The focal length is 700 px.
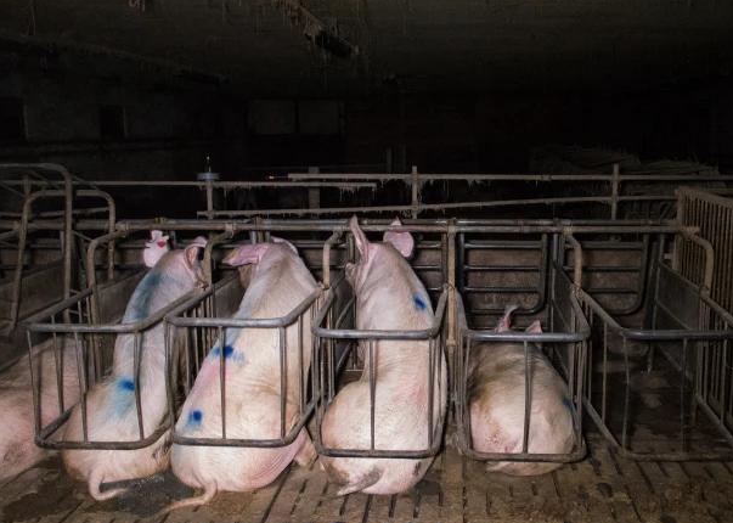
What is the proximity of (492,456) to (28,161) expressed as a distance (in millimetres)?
8378

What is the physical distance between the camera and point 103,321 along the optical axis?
15.4ft

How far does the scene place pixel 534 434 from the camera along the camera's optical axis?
350cm

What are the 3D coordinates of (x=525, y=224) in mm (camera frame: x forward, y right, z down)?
(4686, 1067, -247)

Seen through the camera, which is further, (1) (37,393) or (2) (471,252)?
(2) (471,252)

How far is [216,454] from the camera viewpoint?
11.4 ft

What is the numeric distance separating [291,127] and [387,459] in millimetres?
17948

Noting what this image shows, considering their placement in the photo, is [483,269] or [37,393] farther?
[483,269]

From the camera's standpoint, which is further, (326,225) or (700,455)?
(326,225)

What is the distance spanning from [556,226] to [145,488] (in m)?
2.94

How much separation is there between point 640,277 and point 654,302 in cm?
27

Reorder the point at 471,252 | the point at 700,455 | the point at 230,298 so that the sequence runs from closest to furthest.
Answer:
the point at 700,455
the point at 230,298
the point at 471,252

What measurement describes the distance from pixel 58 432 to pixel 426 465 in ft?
6.61

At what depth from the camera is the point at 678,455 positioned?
3106 mm

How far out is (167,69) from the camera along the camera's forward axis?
1187 centimetres

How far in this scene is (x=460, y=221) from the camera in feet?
15.7

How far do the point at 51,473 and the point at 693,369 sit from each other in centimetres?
408

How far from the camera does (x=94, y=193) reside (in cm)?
552

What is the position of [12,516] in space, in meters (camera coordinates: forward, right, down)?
(3.46, -1.75, 1.26)

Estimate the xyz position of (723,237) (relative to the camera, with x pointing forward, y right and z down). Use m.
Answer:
(4.32, 2.22, -0.15)

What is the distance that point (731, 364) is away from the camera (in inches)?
162

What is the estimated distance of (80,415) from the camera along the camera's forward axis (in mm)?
3655

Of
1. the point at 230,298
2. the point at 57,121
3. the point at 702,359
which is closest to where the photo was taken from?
the point at 702,359
